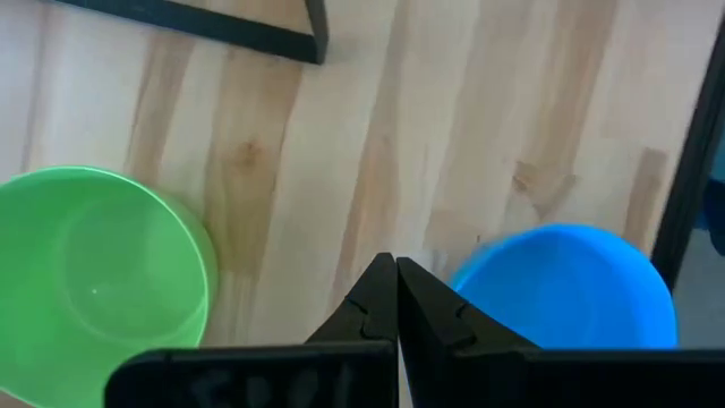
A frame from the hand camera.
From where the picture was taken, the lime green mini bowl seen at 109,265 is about 21.0 cm away.
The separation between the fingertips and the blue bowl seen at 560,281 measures 15.1 cm.
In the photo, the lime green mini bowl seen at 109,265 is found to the left of the gripper.
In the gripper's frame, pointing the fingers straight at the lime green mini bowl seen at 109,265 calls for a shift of 15.9 cm left and 4.8 cm down.
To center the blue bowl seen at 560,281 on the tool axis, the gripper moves 10.5 cm right and 6.0 cm down.
